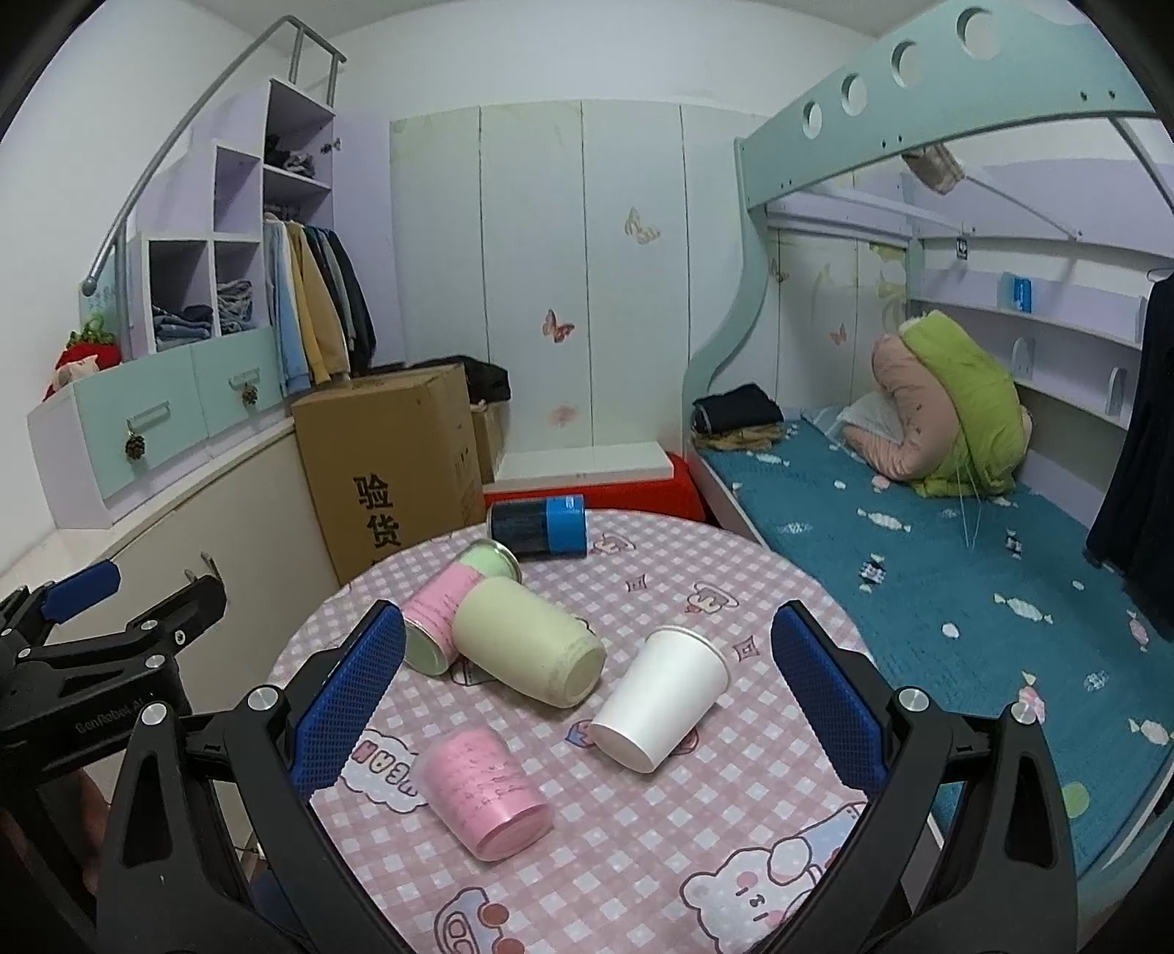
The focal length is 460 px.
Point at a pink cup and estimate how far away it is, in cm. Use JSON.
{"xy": [470, 780], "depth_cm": 20.6}
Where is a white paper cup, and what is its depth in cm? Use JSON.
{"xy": [679, 674], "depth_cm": 27.2}
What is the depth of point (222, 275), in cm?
96.4
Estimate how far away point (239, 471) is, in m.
0.844
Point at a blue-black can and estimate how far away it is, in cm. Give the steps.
Location: (540, 528)
Edges: (488, 530), (585, 525)
Apparent size = √((585 - 488)² + (530 - 525)²) = 97 px
Physical size ≈ 11.1 cm
Distance from the camera = focal length × physical size / apparent size = 460 × 11.1 / 97 = 52.6 cm
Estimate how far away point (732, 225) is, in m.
1.554
